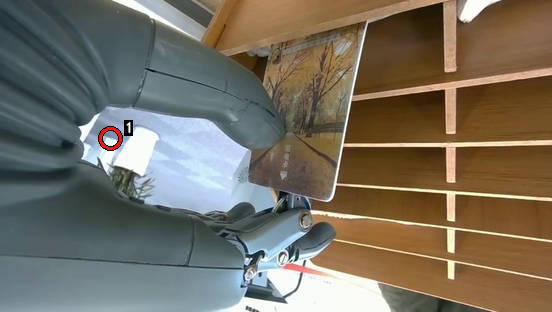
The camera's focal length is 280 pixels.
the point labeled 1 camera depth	3.4 m
